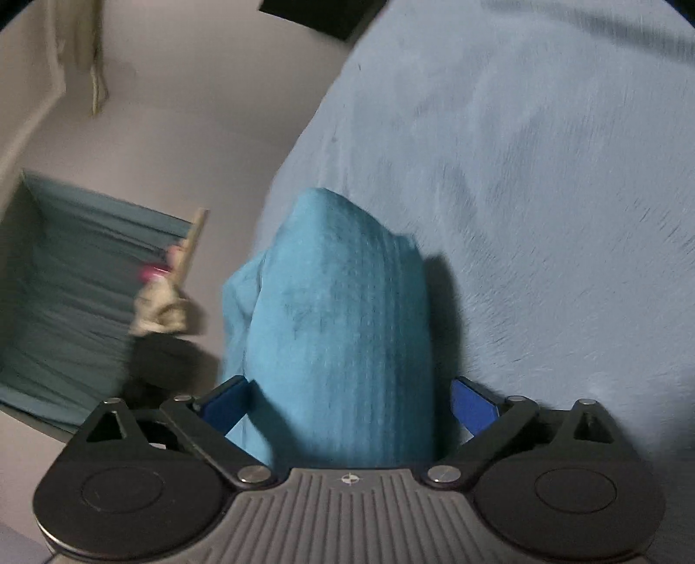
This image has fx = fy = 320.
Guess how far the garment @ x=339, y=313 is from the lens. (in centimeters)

13.0 centimeters.

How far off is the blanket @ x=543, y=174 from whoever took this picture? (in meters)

0.127 meters.

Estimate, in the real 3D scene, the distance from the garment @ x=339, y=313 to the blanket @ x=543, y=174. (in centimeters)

11.7 centimeters.

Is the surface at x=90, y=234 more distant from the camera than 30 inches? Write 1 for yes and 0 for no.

1

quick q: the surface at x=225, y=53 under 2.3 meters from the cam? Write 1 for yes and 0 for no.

1

